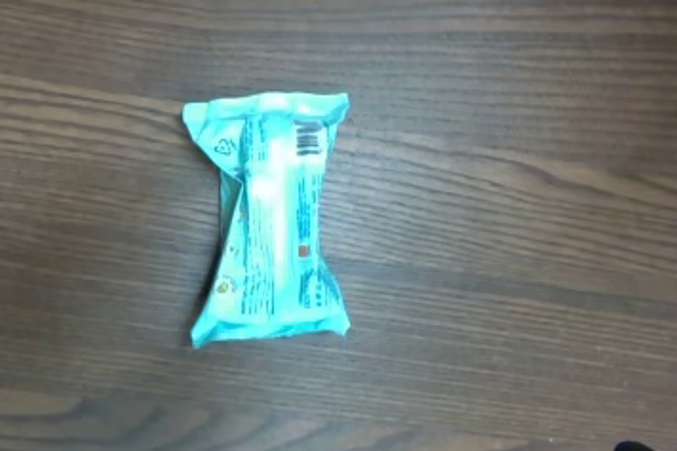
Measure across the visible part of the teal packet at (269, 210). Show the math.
True size ~ 12.4 cm
Edge pixels: (265, 94), (274, 337)
Size in pixels = sqrt((274 - 265)**2 + (337 - 94)**2) = 243 px
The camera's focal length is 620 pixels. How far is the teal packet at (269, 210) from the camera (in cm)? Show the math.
Depth = focal length * true size / size in pixels = 620 * 12.4 / 243 = 31.6 cm
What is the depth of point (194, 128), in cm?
31.1
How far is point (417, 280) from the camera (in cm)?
34.7
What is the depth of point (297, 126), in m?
0.306
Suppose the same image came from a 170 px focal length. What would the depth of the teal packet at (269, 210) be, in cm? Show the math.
Depth = focal length * true size / size in pixels = 170 * 12.4 / 243 = 8.7 cm
